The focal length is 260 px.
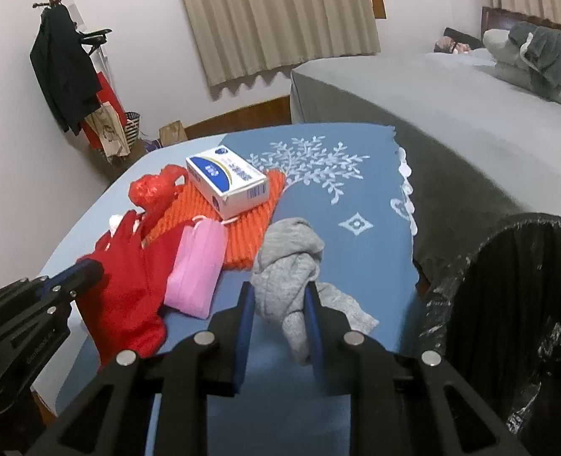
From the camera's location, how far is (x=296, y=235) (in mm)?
125

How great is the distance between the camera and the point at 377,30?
1641 millimetres

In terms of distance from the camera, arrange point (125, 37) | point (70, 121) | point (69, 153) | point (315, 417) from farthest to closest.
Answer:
point (125, 37), point (69, 153), point (70, 121), point (315, 417)

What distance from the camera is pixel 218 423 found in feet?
0.45

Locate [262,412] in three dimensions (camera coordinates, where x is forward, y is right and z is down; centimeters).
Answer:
(14.0, -1.2, 12.3)

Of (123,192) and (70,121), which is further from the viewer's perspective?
(70,121)

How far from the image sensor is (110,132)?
1195 mm

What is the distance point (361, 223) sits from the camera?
0.25 meters

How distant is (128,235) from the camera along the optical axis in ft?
0.73

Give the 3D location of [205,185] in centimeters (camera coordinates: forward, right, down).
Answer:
(26.5, -8.0, -4.5)

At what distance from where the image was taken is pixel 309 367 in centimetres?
15.8

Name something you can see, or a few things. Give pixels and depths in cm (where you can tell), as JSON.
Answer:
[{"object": "pink face mask", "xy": [196, 272], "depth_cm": 20.6}, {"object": "orange foam net", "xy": [244, 221]}, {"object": "black-lined trash bin", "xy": [530, 309]}, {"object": "grey bed", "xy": [467, 120], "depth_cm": 47.1}, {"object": "blue patterned tablecloth", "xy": [345, 213], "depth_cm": 26.3}, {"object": "grey cloth", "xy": [290, 259], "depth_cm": 12.1}]

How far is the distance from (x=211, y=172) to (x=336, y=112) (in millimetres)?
954

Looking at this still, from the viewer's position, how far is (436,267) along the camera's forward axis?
1.978 feet

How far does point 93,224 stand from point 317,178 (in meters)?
0.41

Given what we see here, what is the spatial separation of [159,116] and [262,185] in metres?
2.14

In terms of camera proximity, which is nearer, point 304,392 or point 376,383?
point 376,383

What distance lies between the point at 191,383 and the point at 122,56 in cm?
236.4
